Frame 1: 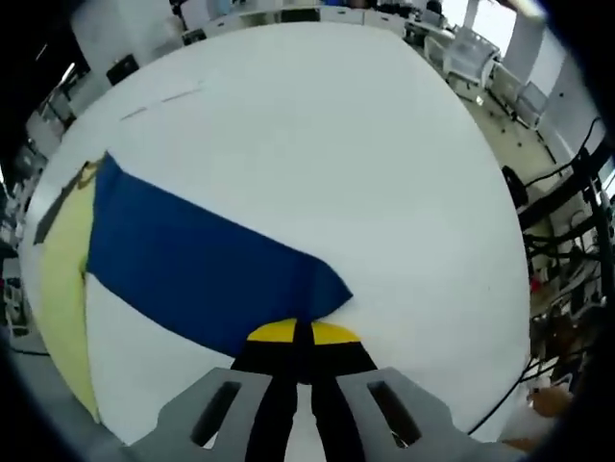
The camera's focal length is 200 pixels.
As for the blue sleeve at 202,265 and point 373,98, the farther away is point 373,98.
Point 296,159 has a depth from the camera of 6.8 inches.
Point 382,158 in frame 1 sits 6.7 inches from the camera.
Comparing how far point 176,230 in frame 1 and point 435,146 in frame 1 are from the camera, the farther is point 435,146 in frame 1.
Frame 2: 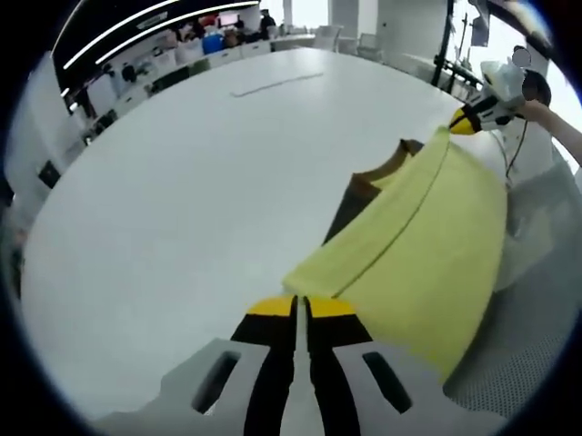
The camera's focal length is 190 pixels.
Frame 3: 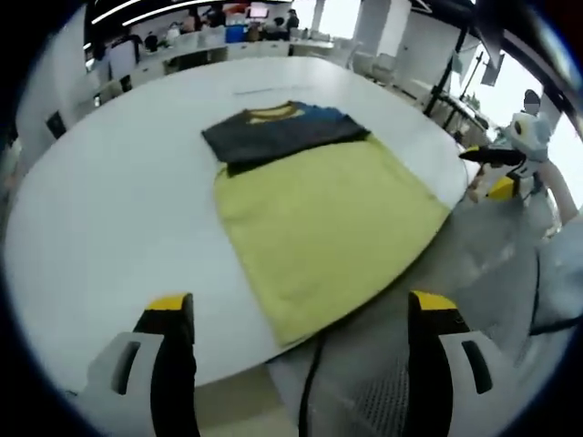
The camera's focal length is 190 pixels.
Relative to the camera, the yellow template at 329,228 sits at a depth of 9.7 inches.
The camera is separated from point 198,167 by 10.9 inches.
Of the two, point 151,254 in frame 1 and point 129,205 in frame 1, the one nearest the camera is point 151,254 in frame 1.
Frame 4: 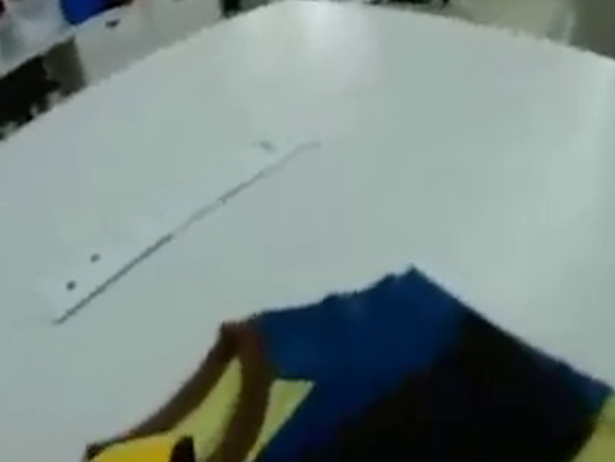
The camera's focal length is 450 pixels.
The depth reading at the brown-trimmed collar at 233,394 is 9.5 inches.
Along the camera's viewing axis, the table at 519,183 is 13.1 inches out.
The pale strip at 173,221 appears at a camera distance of 15.0 inches.
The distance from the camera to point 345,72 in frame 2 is 19.4 inches.
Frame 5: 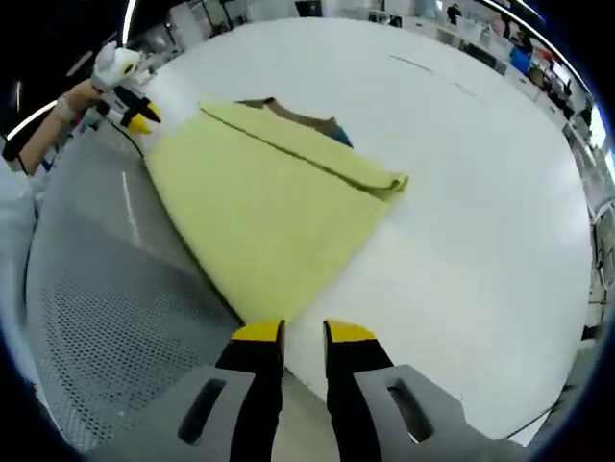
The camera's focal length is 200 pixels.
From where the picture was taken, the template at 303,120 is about 9.2 inches away.
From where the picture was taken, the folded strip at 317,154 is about 7.9 inches away.
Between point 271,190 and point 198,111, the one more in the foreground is point 271,190.
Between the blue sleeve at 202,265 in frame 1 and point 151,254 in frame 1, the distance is 2.3 inches.
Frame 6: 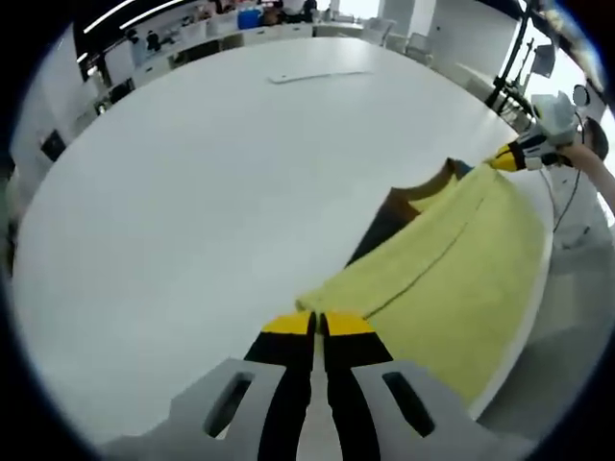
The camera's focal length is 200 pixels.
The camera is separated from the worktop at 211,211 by 6.8 inches.
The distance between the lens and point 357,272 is 5.7 inches.
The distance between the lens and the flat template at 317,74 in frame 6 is 14.0 inches.
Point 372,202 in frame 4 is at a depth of 13.7 inches.
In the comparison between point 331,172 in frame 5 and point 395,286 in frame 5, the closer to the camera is point 395,286 in frame 5.
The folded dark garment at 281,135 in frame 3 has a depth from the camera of 13.6 inches.
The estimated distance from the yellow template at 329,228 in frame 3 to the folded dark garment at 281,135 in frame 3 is 8.2 inches.
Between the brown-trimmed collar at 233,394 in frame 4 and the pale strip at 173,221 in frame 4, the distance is 7.4 inches.
